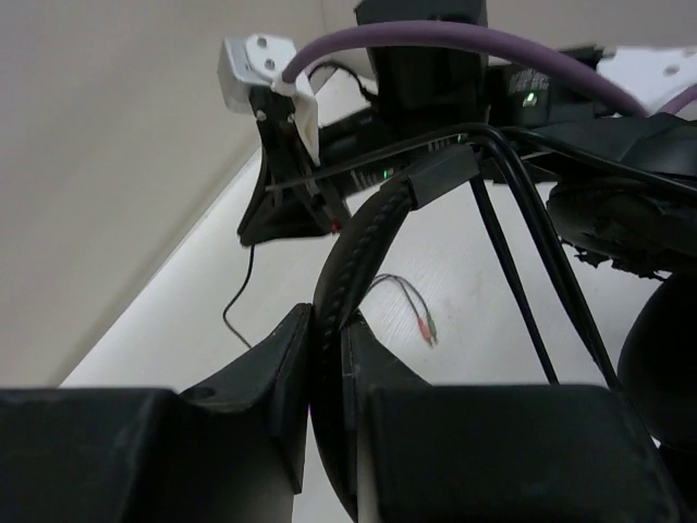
The estimated depth of pixel (x=106, y=80) from the camera is fifty-four centimetres.
The range from the camera to pixel (x=314, y=36) is eighty-five centimetres.
Of the two, pixel (x=411, y=131) and pixel (x=204, y=148), the one nearest the camera is pixel (x=411, y=131).
The camera is separated from pixel (x=449, y=329) by sixty-two centimetres.
Of the pair pixel (x=265, y=300) and pixel (x=359, y=101), the one farther out is pixel (x=359, y=101).
Straight-line distance, pixel (x=411, y=131) to pixel (x=449, y=329): thirty-nine centimetres.
